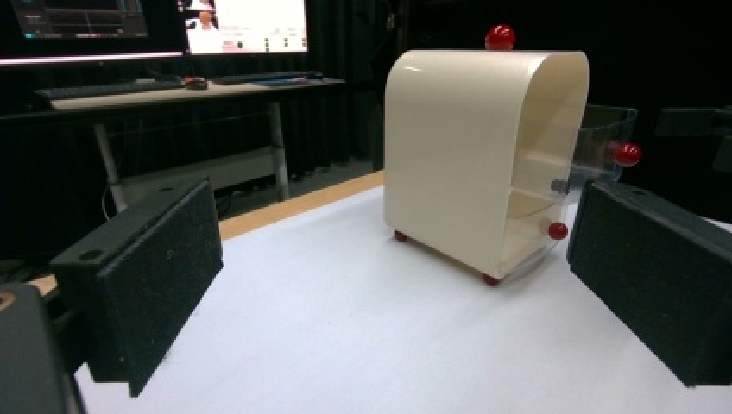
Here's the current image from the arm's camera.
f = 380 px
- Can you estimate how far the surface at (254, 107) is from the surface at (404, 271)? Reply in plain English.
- ~199.8cm
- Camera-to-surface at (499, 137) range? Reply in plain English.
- Maybe 30.7cm.
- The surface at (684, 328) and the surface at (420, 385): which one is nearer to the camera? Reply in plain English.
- The nearer one is the surface at (684, 328).
